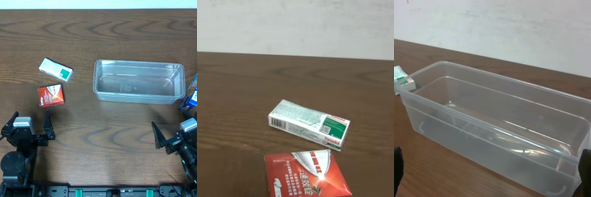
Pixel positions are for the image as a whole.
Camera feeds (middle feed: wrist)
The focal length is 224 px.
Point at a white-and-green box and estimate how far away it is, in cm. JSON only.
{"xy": [309, 123], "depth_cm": 33.4}
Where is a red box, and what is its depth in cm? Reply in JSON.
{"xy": [306, 184], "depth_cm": 23.9}
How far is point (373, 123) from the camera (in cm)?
38.3
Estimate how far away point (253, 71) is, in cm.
52.9
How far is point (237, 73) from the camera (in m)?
0.517
